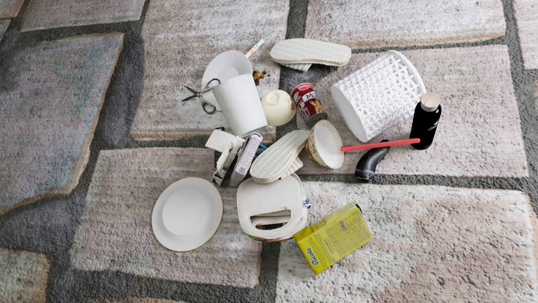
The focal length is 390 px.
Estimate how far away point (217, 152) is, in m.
1.22
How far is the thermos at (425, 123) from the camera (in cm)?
97.8
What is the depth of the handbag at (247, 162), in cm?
108.7
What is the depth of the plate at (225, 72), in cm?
129.3
